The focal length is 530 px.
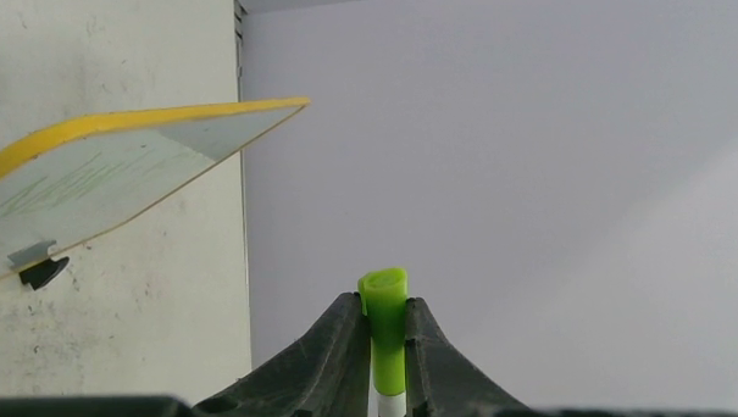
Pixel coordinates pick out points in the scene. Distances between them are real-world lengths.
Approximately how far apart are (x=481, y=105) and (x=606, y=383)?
48.8 cm

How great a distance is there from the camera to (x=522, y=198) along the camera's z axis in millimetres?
844

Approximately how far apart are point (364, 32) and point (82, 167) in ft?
2.594

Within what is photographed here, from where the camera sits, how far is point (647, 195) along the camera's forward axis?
0.817m

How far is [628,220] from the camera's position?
815 millimetres

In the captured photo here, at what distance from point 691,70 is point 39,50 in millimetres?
879

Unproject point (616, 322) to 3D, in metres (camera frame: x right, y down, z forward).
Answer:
(0.389, 0.178, 0.793)

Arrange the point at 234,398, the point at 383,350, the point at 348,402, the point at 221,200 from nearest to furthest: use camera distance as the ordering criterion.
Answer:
the point at 234,398, the point at 348,402, the point at 383,350, the point at 221,200

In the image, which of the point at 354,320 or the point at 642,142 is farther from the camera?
the point at 642,142

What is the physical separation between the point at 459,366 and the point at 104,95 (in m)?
0.521

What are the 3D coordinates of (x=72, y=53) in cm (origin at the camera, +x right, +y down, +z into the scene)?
(-25.6, -13.4, 48.2)

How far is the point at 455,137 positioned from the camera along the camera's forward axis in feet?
2.875

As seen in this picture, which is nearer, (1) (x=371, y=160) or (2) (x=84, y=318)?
(2) (x=84, y=318)

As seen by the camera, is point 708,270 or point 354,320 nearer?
point 354,320

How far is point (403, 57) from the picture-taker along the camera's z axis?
91.4cm

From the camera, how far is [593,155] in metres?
0.838

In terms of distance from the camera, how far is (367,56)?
924 mm

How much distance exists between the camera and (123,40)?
0.561 meters

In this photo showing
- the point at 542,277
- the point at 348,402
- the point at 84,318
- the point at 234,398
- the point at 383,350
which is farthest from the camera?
the point at 542,277

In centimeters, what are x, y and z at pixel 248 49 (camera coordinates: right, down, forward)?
(-21.0, -27.8, 96.1)

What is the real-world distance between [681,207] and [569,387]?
33.6 cm

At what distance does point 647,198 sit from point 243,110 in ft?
2.419

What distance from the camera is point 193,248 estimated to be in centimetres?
65.3
